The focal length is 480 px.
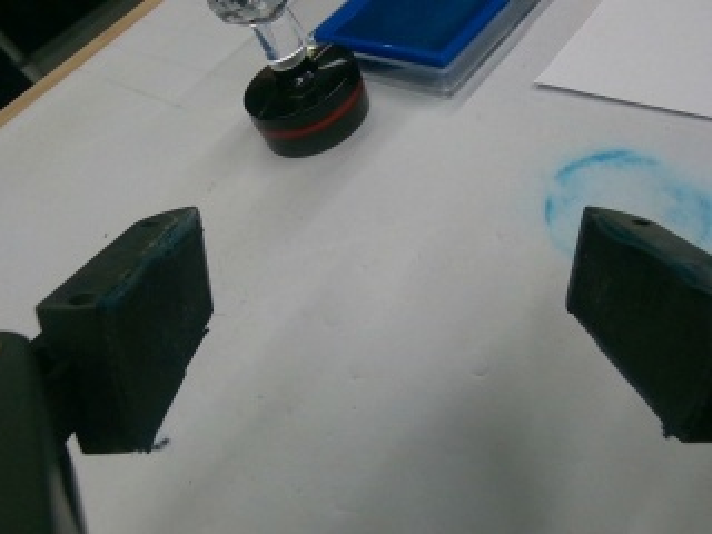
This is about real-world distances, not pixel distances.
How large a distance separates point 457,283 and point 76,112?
0.297m

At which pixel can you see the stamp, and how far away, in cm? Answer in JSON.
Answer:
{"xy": [305, 99], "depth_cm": 19.9}

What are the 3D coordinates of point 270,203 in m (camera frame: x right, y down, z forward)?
(-0.036, -0.026, 0.203)

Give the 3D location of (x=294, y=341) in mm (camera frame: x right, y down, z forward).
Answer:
(-20, 24, 159)

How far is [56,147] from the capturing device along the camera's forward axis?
11.87 inches

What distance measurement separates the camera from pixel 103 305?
68 millimetres

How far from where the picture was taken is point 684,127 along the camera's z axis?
0.157m

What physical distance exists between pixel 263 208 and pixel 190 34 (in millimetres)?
207

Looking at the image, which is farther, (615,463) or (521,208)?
(521,208)

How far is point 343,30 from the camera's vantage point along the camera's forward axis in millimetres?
238

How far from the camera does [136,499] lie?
0.476 feet

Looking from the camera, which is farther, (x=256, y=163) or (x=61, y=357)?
(x=256, y=163)

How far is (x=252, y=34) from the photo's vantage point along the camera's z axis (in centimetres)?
30.4

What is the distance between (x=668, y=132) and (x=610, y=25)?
0.226ft

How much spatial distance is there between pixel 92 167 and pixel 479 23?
0.217 metres

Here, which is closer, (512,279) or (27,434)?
(27,434)

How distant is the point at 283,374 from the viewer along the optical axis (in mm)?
153

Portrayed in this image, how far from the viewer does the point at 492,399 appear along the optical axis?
127mm
